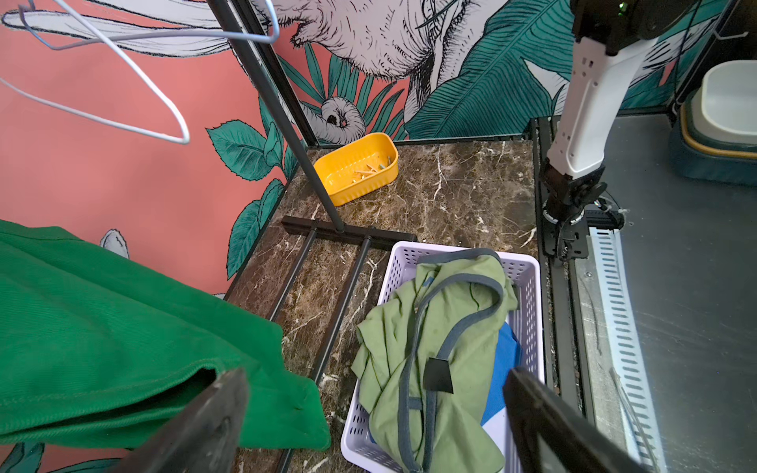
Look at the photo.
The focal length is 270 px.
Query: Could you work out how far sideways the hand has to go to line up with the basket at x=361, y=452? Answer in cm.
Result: 1.5 centimetres left to line up with the basket at x=361, y=452.
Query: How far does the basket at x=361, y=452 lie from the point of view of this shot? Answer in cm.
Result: The basket at x=361, y=452 sits about 38.6 centimetres away.
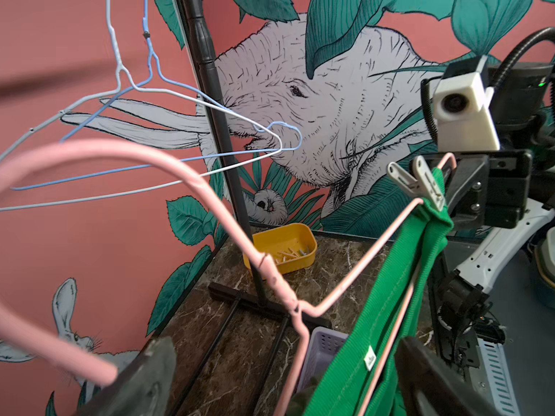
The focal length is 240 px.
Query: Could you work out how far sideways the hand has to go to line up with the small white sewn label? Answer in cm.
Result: 5.5 centimetres right to line up with the small white sewn label.
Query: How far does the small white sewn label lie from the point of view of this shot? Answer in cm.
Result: The small white sewn label sits about 14.9 centimetres away.
